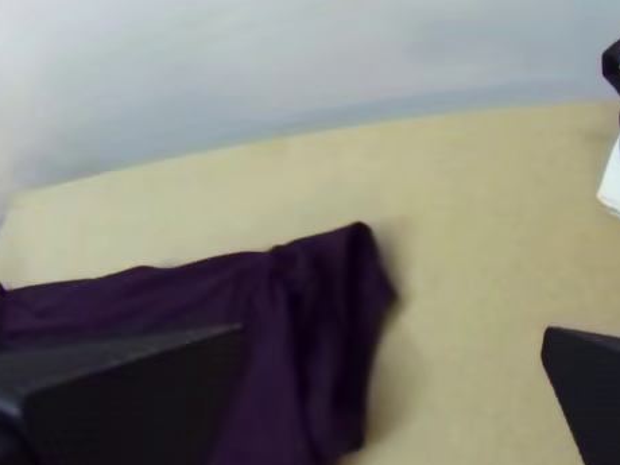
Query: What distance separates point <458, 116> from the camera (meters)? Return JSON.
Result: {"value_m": 0.378}
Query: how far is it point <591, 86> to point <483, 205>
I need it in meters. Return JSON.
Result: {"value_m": 0.215}
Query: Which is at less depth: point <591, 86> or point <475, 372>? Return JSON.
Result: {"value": "point <475, 372>"}
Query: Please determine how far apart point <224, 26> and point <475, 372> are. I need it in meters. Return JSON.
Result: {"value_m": 0.406}
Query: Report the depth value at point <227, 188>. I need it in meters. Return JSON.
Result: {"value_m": 0.464}
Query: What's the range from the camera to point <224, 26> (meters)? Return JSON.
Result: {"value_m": 0.451}
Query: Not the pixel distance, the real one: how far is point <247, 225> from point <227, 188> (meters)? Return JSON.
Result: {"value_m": 0.060}
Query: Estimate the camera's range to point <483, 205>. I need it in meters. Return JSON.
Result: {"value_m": 0.328}
